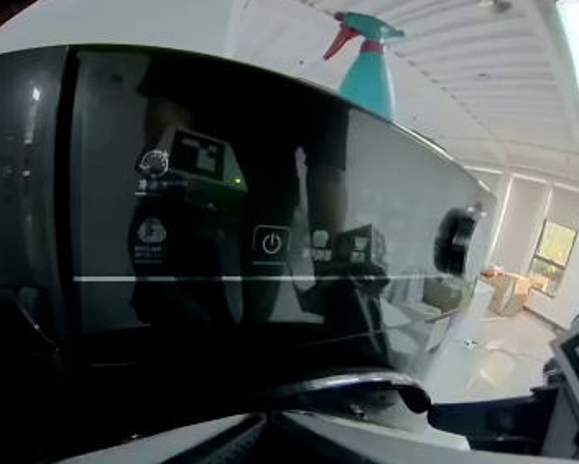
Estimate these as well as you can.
Is the camera more than 200 millimeters away from point (301, 290)? (yes/no)
no
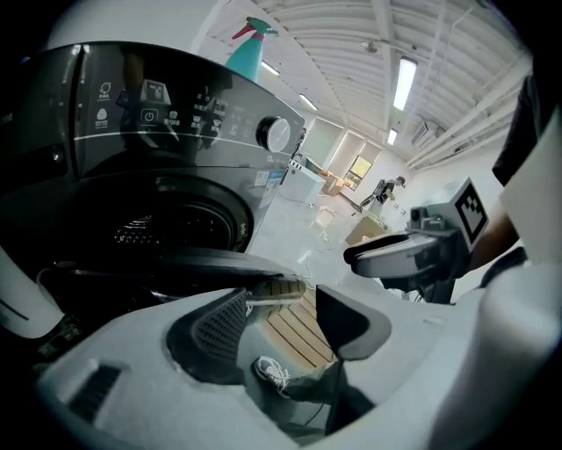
Is the camera more than 3200 millimeters away from point (303, 151)? (yes/no)
yes
